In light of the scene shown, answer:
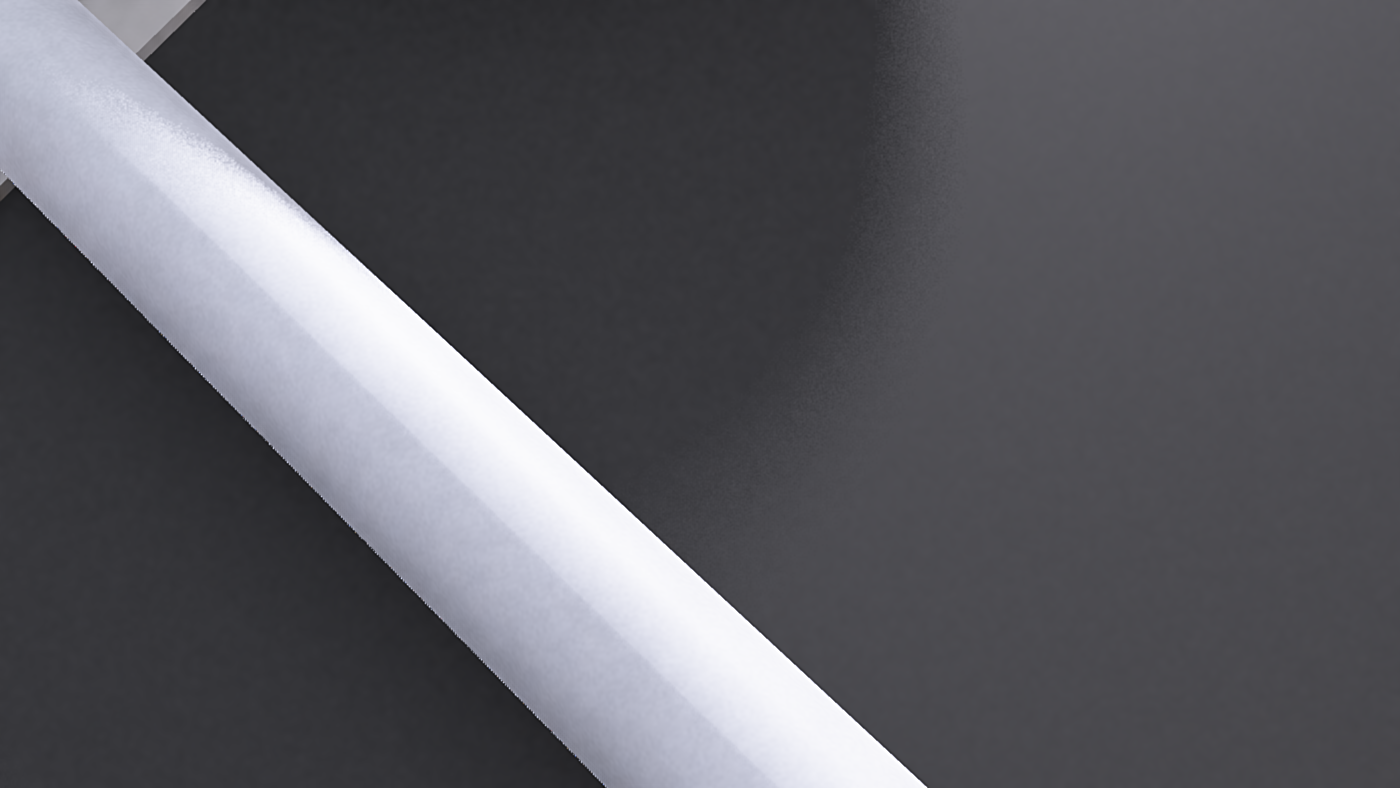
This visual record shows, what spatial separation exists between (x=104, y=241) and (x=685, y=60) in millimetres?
96

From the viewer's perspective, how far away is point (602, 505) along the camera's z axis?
262 mm

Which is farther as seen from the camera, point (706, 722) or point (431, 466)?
point (431, 466)

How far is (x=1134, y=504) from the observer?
0.961 ft

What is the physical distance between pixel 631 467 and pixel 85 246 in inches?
3.09

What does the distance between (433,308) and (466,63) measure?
49 millimetres

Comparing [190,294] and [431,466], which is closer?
[431,466]

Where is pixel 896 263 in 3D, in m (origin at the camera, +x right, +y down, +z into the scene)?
(0.028, -0.019, 0.318)

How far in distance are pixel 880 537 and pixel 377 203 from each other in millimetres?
91

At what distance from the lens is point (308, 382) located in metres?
0.27

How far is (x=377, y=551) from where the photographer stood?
0.27 metres

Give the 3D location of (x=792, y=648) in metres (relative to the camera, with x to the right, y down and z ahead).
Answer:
(0.012, 0.032, 0.280)

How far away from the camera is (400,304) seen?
0.28 m

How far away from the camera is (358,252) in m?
0.32

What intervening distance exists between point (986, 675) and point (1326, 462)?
5.7cm

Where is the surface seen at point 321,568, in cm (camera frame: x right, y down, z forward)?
(-4.9, 2.2, 28.8)

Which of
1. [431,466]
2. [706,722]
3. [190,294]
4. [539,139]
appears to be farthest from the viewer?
[539,139]

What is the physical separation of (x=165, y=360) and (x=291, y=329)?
0.04 metres

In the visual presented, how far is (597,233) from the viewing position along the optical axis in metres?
0.32

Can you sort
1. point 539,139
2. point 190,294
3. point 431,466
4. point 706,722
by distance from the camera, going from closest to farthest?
point 706,722
point 431,466
point 190,294
point 539,139

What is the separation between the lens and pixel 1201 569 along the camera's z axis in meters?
0.29

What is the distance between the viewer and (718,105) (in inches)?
13.29

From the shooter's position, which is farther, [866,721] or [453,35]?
[453,35]
